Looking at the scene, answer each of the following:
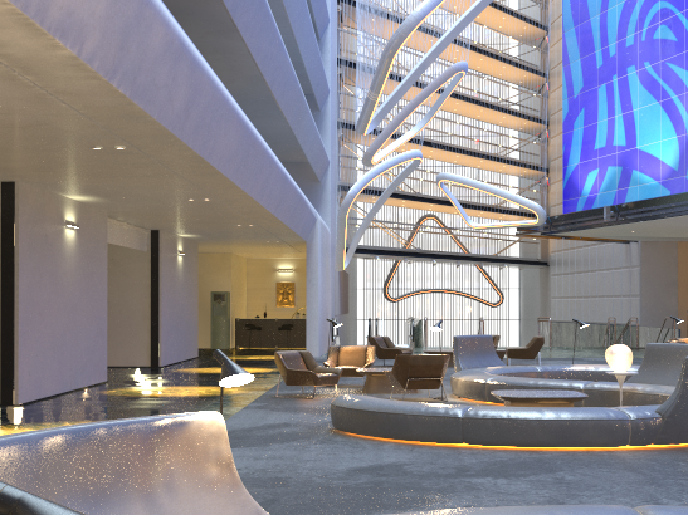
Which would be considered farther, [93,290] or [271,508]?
[93,290]

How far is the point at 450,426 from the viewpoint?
38.9 ft

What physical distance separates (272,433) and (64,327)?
24.6ft

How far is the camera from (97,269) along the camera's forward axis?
21630 mm

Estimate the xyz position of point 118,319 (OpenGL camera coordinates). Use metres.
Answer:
(-5.64, -1.56, -27.81)

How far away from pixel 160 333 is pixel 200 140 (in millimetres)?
14453

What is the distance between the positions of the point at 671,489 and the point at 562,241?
164ft

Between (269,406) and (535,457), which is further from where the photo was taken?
(269,406)

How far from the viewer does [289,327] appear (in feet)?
128

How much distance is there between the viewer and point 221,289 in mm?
40304

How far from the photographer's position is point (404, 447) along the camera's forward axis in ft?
38.9

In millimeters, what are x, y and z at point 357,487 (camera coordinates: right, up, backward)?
(114, -1922, -9223)

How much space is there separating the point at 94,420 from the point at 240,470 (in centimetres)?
522

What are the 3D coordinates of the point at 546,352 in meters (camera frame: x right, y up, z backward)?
(6.70, -3.15, -36.89)

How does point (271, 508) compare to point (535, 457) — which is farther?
point (535, 457)

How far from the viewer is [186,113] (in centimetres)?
1272

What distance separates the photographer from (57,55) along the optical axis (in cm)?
864

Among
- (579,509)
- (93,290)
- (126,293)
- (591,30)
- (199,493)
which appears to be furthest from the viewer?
(591,30)

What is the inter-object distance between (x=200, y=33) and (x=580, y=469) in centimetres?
1363

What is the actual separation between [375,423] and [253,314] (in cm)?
3235

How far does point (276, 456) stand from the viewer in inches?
439

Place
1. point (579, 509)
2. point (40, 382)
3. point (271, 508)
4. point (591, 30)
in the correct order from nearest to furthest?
point (579, 509) → point (271, 508) → point (40, 382) → point (591, 30)

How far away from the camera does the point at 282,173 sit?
22139 millimetres
